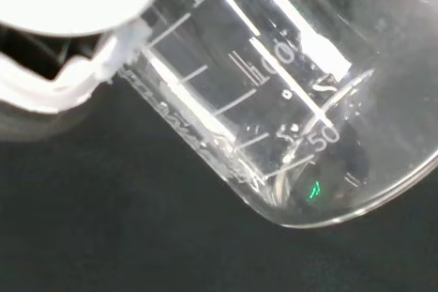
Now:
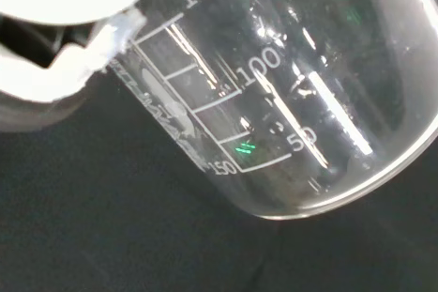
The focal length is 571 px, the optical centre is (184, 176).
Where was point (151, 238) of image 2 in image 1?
out of view
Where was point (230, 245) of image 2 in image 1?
out of view
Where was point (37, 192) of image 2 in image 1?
[156, 264]
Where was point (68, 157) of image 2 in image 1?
[183, 224]
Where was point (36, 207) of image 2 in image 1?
[156, 281]
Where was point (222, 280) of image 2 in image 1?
out of view
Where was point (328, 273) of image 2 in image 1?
out of view
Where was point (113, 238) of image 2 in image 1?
out of view
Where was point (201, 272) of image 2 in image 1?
out of view
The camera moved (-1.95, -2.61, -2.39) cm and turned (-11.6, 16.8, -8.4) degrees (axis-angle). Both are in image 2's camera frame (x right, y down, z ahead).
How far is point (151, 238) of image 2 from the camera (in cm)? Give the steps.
In image 1: out of view, so can't triangulate
Depth ≈ 30.0 cm
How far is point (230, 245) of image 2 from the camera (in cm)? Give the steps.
In image 1: out of view, so can't triangulate
Depth ≈ 33.0 cm
